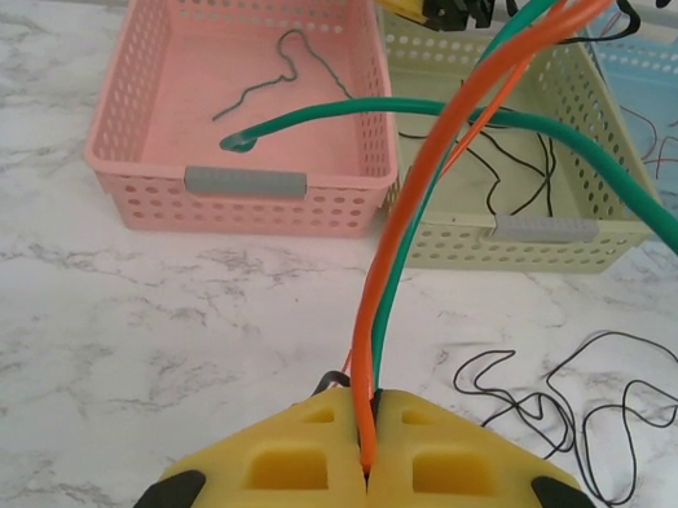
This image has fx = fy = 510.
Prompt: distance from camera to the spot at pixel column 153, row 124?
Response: About 465 mm.

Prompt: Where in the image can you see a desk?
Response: column 109, row 331

